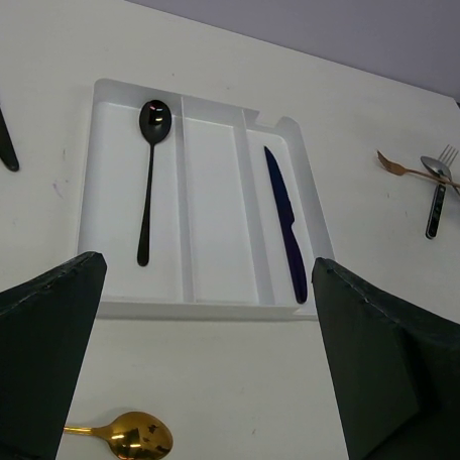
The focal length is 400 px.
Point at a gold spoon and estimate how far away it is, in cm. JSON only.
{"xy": [135, 437], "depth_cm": 29.8}
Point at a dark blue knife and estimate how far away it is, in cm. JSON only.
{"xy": [285, 213], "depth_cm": 47.6}
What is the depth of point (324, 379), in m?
0.386
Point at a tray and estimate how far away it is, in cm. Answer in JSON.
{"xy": [218, 258], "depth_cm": 41.1}
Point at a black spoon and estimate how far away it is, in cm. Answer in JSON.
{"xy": [155, 119], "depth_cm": 45.0}
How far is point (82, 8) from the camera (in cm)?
54.5
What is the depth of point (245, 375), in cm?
36.1
